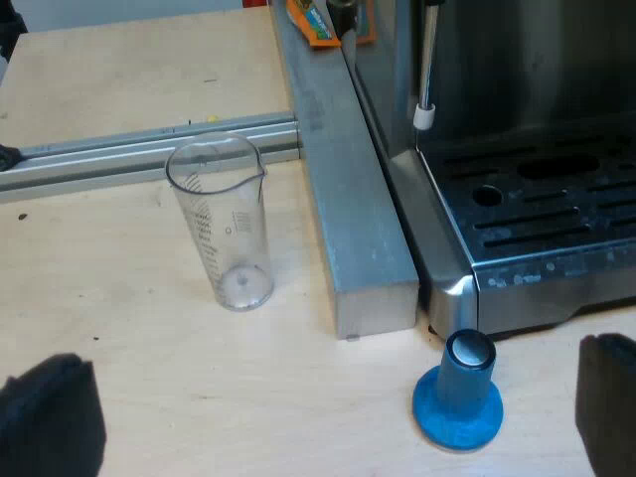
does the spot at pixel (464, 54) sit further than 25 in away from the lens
no
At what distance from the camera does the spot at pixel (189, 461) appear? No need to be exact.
13 in
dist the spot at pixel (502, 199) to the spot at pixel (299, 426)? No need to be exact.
7 in
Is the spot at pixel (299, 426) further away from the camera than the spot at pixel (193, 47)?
no
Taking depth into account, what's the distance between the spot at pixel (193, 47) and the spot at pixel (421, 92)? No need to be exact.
13 in
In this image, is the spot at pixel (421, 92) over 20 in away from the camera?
no
